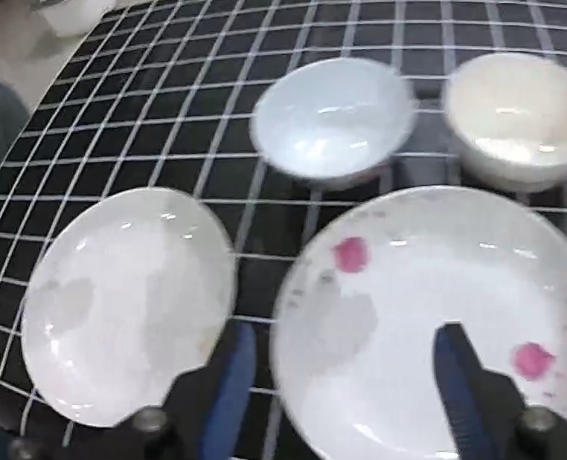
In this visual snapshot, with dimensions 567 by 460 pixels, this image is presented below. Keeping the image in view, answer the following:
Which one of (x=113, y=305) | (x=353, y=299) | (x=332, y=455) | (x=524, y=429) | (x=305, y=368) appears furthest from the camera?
(x=113, y=305)

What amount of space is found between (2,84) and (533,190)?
0.857 m

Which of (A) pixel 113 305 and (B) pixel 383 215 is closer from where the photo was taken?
(B) pixel 383 215

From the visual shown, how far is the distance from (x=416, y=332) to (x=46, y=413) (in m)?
0.278

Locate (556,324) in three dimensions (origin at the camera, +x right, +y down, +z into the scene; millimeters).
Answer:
(158, 57, 228)

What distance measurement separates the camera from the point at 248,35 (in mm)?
478

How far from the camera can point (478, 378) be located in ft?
0.283

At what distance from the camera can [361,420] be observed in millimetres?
238

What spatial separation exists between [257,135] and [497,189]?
17.6 centimetres

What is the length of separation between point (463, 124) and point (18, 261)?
0.408 meters

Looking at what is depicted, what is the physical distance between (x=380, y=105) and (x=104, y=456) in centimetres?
30.6

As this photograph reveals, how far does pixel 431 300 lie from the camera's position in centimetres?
26.8

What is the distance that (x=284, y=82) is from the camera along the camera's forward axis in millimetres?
335

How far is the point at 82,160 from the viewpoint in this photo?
438 mm

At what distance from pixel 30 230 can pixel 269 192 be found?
0.826ft

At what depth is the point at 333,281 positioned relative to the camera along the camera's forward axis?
280 mm

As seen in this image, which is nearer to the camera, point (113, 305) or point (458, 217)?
point (458, 217)

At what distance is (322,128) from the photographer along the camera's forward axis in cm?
34.9

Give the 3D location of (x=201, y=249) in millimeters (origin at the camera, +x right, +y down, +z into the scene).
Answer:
(-58, 14, 318)

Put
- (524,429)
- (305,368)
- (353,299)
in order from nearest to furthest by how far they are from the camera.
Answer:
(524,429), (305,368), (353,299)

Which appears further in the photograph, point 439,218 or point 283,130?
point 283,130

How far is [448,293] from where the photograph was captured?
0.266 m

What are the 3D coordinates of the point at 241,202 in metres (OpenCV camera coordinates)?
(-0.033, -0.021, 0.353)
